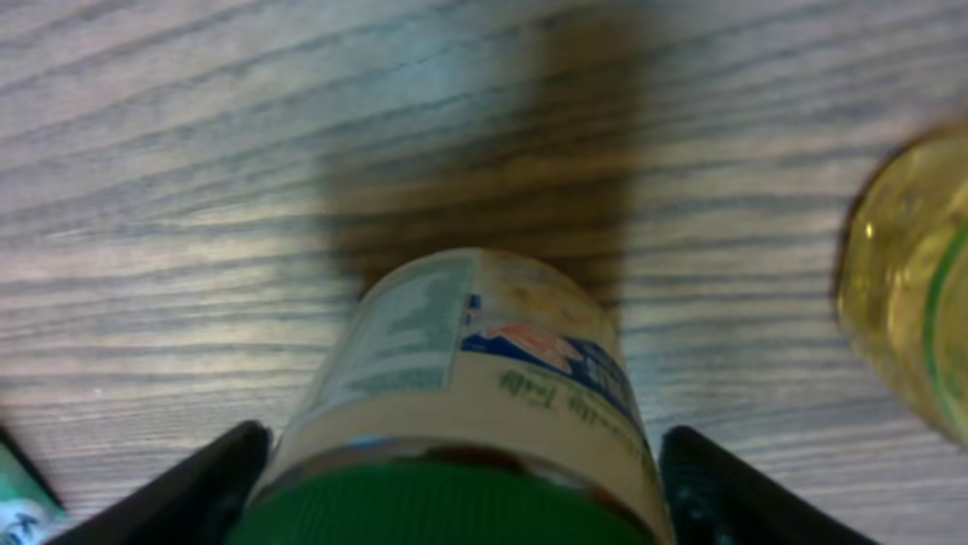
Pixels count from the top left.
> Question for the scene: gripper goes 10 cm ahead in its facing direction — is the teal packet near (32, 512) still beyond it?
no
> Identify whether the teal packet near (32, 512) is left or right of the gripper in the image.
Confirmed: left.
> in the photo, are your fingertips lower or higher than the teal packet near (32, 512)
In the photo, the fingertips appear higher than the teal packet near (32, 512).
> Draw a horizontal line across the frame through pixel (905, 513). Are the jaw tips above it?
Yes.
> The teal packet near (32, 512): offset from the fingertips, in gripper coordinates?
Move the gripper 15.7 cm left, 7.7 cm down and 4.7 cm forward.
